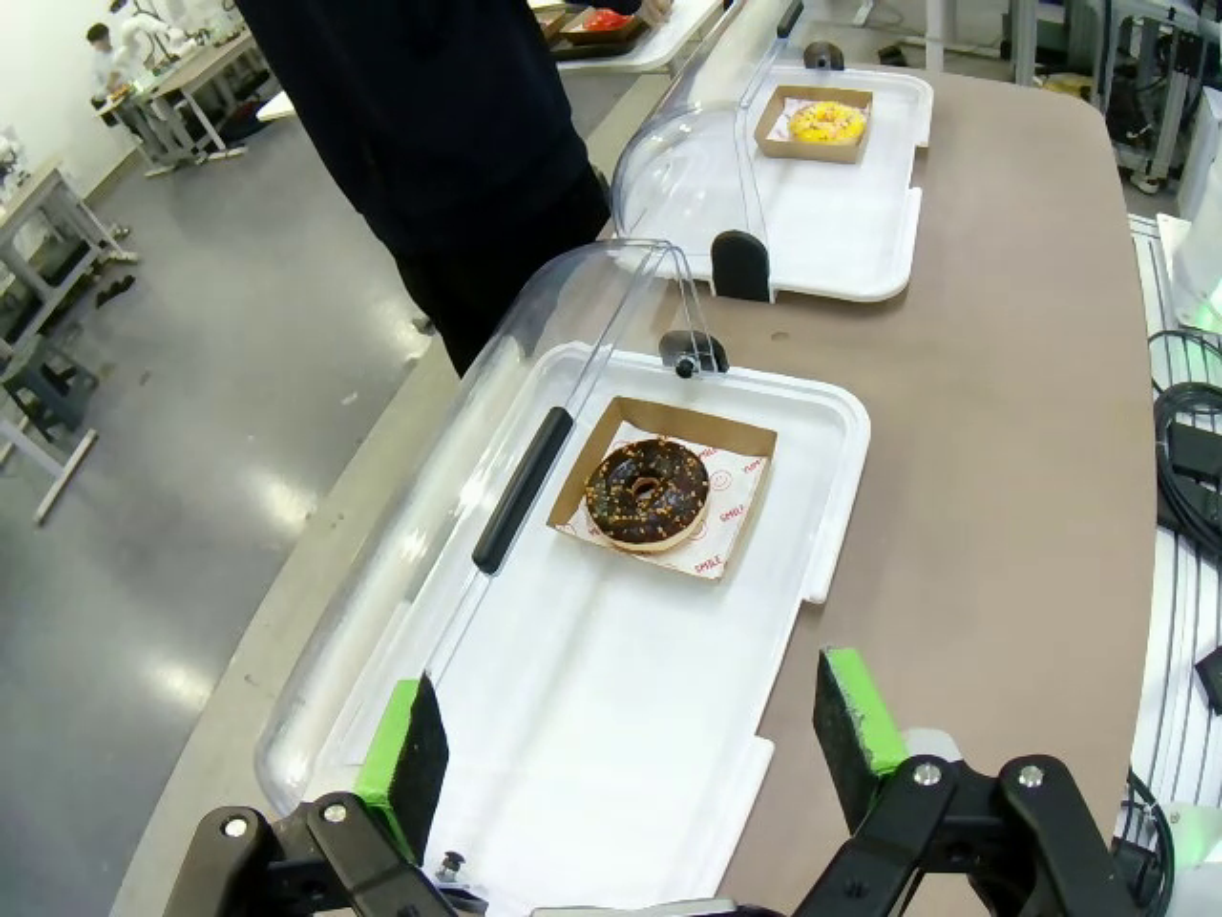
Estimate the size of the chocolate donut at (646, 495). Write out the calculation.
Real size ≈ 9.2 cm
Edge pixels: (585, 495), (707, 495)
Size in pixels = 707 - 585 = 122 px
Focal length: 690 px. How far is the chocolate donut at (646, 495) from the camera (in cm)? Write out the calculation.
Distance from the camera = focal length * real size / size in pixels = 690 * 9.2 / 122 = 52.0 cm
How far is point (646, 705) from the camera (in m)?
0.45
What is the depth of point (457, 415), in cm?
41.7
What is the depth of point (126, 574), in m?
1.93
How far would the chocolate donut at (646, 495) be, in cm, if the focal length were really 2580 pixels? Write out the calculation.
Distance from the camera = focal length * real size / size in pixels = 2580 * 9.2 / 122 = 194.6 cm
